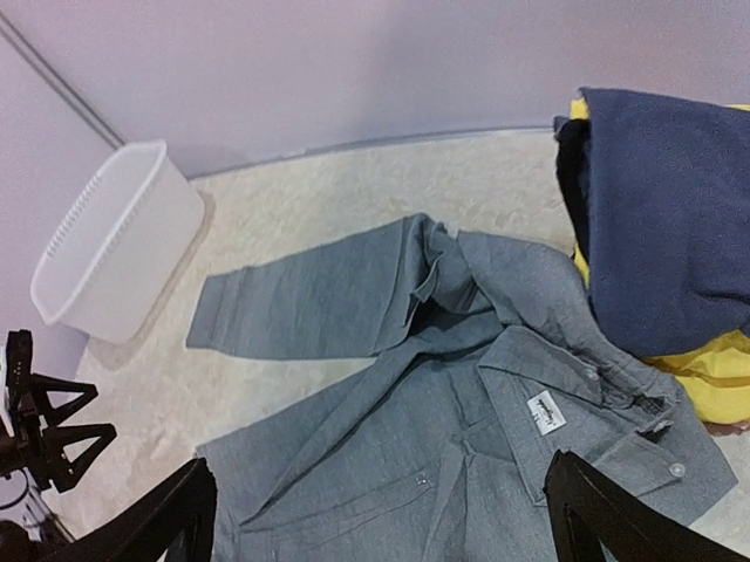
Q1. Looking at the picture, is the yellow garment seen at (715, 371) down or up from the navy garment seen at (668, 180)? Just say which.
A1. down

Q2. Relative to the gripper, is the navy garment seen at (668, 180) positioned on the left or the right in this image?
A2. right

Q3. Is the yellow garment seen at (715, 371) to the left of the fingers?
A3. No.

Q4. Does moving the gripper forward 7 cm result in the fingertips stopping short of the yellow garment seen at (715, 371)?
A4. Yes.

